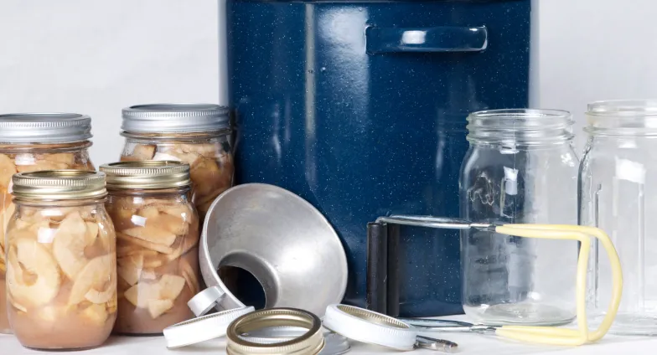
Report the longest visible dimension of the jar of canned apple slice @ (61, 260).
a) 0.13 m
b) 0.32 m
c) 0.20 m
a

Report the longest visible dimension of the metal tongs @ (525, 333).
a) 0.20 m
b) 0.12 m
a

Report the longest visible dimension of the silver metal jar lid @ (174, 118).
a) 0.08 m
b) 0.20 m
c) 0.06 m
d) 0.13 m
a

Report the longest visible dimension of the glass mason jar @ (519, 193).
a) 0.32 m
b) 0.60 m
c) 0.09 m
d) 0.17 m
d

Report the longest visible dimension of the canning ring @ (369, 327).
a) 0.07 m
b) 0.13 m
a

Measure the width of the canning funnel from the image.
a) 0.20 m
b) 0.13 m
b

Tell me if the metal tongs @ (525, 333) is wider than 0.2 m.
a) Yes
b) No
b

